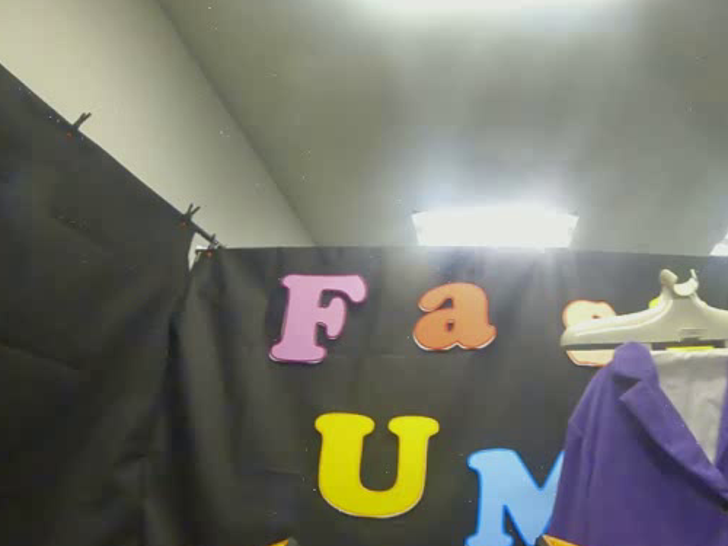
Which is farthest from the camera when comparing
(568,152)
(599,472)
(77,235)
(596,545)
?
(568,152)

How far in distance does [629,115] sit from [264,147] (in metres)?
2.000

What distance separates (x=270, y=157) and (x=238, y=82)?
0.640m

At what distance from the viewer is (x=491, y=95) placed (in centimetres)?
219.7

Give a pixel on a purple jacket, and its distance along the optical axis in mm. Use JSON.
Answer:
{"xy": [711, 484], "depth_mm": 419}

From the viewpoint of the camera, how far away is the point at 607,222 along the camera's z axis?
10.041ft

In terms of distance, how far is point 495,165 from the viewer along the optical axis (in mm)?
2699

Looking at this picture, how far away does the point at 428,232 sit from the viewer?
3423 mm

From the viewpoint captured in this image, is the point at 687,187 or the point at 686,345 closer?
the point at 686,345

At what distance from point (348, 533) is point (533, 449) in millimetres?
520

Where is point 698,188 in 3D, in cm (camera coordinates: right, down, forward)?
(214.4, -73.7, 254.9)

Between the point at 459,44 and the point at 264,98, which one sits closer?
the point at 459,44

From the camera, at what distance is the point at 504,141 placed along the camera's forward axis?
250.3 cm

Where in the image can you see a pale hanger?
(674, 321)

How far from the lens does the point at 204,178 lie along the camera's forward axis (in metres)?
2.003

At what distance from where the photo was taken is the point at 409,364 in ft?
4.110

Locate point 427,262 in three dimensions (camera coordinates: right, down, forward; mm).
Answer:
(194, -38, 1465)

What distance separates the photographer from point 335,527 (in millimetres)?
999

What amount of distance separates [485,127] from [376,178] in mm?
771
